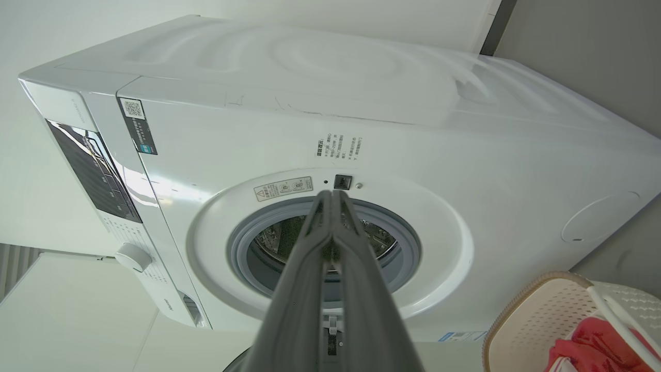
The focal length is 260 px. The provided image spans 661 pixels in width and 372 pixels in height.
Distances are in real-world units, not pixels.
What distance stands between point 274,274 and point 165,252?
234 mm

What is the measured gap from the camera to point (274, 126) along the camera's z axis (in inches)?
10.55

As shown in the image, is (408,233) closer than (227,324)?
Yes

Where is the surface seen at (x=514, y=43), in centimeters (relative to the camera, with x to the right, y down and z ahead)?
(52.1, -39.0, 69.2)

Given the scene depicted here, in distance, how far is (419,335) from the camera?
0.64 m

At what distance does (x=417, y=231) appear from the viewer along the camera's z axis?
1.343ft

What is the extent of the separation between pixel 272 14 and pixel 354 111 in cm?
60.9

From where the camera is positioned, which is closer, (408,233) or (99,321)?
(408,233)

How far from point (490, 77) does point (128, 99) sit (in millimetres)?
590

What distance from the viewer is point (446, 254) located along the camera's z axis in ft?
1.48

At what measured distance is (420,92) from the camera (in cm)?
35.4

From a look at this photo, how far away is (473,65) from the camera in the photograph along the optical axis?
57.0 cm

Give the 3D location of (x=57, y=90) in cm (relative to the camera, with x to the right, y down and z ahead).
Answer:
(-28.1, -9.5, 24.7)

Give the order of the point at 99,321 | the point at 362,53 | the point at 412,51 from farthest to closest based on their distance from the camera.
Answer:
the point at 99,321 > the point at 412,51 > the point at 362,53

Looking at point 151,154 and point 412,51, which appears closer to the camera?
point 151,154

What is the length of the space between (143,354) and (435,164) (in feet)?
4.00

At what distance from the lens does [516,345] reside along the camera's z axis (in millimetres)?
485

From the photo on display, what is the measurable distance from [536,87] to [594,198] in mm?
256

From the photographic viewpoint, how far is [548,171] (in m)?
0.31

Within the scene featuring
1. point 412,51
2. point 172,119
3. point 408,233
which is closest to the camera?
point 172,119

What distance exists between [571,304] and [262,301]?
59.2 centimetres

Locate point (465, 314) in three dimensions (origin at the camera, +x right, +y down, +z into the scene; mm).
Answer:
(313, 304, 569)

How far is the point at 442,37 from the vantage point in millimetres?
751
